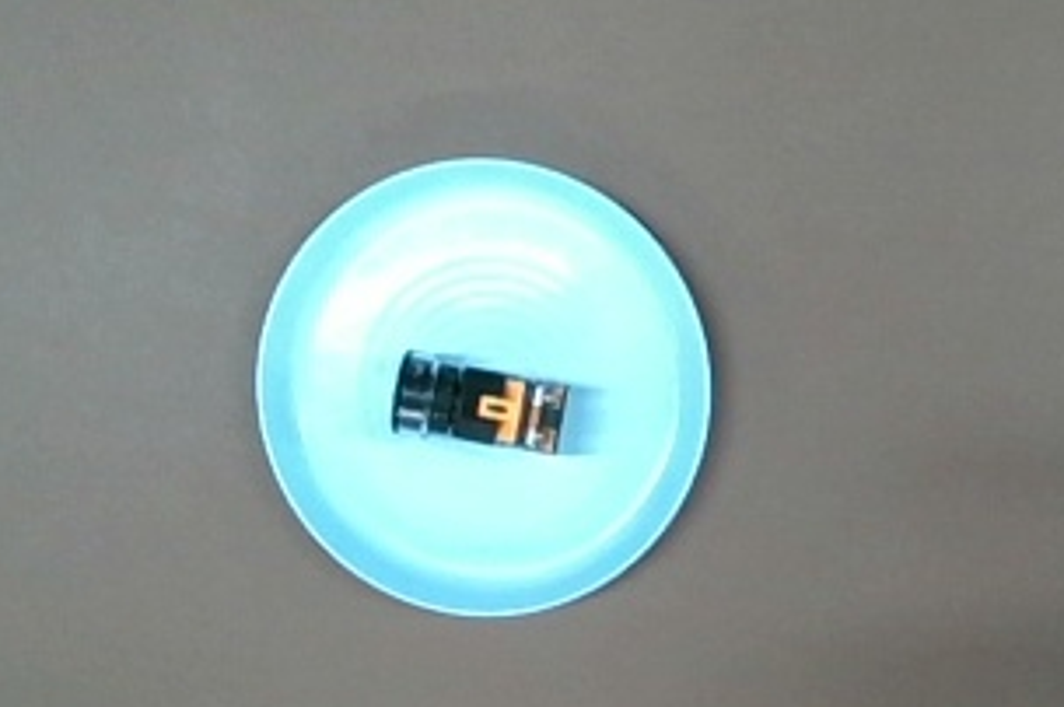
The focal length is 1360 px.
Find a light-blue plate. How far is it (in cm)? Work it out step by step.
Location: (509, 267)
Edge pixels: (483, 162), (483, 614)
Size in the image = 614 − 162 = 452 px
Real size ≈ 18.5 cm
Depth = focal length × real size ÷ size in the image = 1360 × 18.5 ÷ 452 = 55.7 cm
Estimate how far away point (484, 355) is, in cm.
56.1
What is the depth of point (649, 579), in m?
0.579
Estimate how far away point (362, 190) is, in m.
0.559
